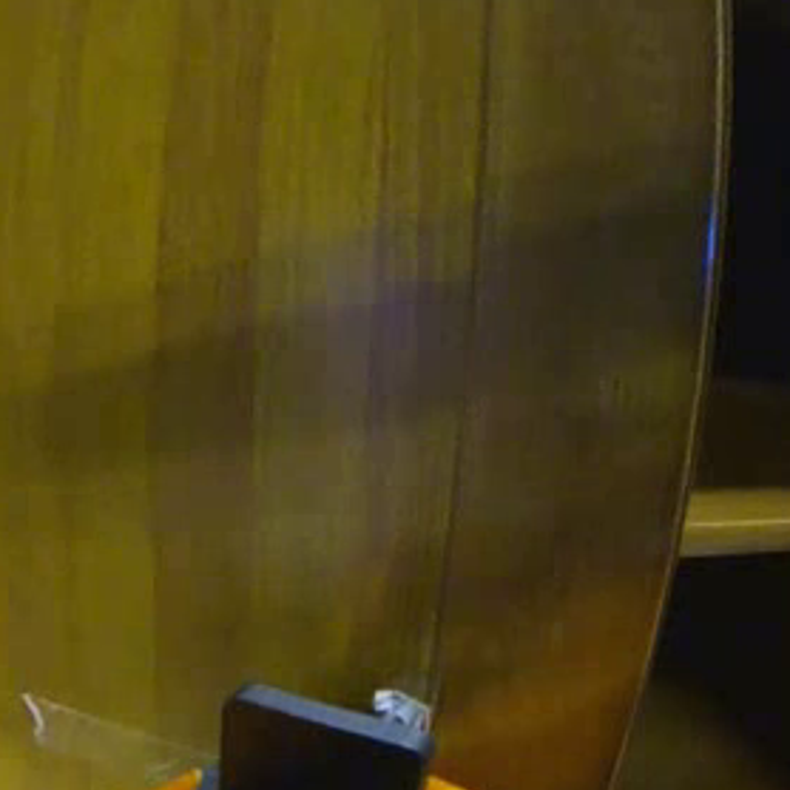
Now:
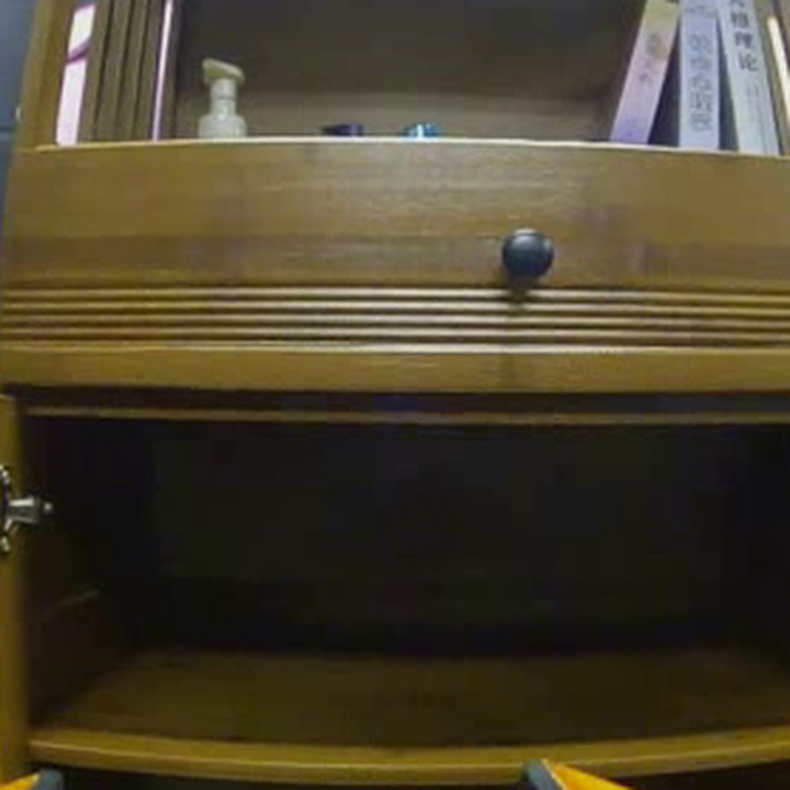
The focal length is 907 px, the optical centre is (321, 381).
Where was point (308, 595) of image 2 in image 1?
hidden
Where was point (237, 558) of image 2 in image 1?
hidden
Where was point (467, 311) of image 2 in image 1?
out of view
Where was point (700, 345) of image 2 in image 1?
out of view
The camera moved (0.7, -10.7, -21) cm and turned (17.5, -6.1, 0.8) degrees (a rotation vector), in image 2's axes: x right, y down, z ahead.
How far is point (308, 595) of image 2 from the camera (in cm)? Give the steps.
Same point in image 1: hidden, so can't triangulate
Estimated depth ≈ 86.3 cm
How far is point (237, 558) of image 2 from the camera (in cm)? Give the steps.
Same point in image 1: hidden, so can't triangulate
Estimated depth ≈ 86.6 cm
